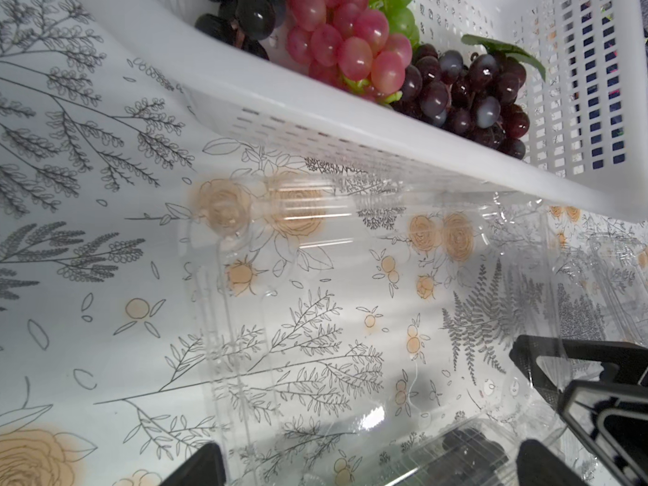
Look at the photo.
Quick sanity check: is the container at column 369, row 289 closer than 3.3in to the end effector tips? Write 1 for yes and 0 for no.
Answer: 0
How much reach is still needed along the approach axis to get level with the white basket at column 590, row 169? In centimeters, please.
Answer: approx. 21.3cm
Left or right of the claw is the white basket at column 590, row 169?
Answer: right
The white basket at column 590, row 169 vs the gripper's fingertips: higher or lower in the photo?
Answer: higher
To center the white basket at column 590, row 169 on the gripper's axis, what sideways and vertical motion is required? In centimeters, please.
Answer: right by 18.9cm, up by 4.4cm
